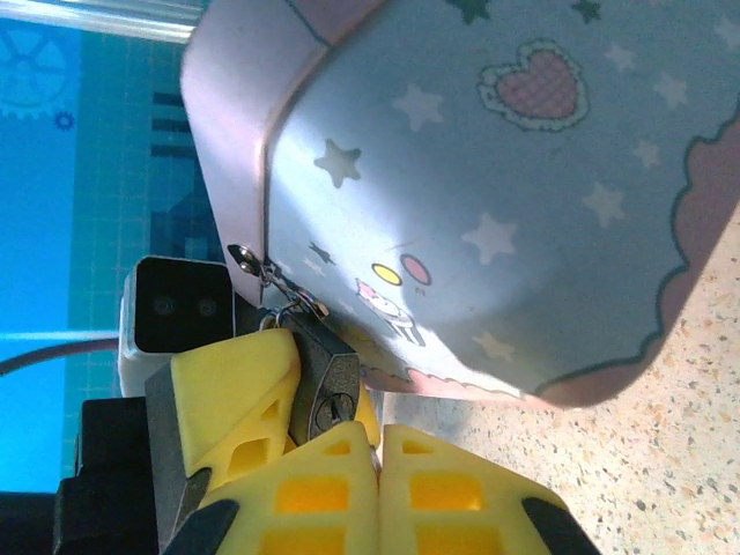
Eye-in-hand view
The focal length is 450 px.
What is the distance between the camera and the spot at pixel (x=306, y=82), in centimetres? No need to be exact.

6

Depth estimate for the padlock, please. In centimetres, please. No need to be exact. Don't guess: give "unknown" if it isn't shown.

11

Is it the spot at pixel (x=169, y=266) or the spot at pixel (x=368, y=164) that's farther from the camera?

spot at pixel (x=169, y=266)

